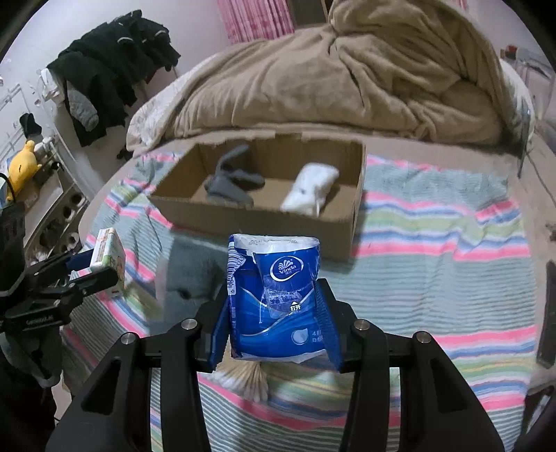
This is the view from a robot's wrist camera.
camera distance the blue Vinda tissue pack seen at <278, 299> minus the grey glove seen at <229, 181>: -177 millimetres
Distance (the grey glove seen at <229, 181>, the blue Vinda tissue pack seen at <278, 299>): 213 millimetres
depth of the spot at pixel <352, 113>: 374 millimetres
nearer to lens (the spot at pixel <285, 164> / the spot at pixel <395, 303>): the spot at pixel <395, 303>
